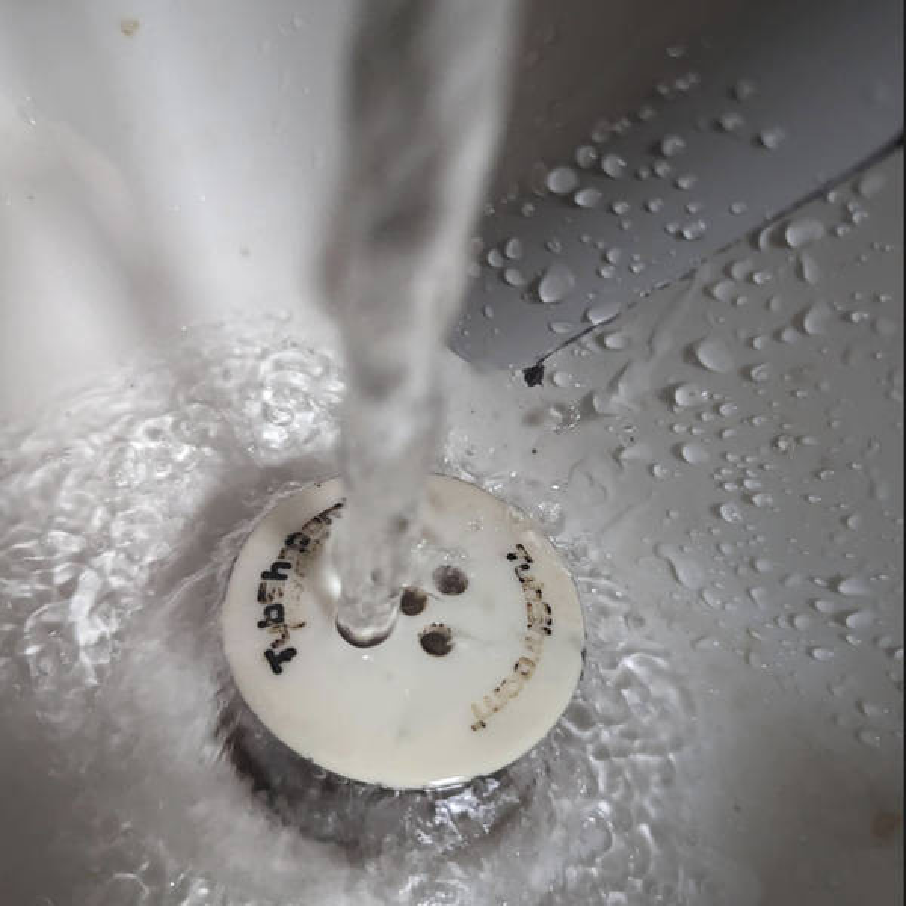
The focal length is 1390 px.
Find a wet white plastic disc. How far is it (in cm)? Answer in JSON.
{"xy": [434, 651], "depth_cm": 27.3}
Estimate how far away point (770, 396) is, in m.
0.277
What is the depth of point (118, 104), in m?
0.305
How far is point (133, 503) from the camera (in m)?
0.318
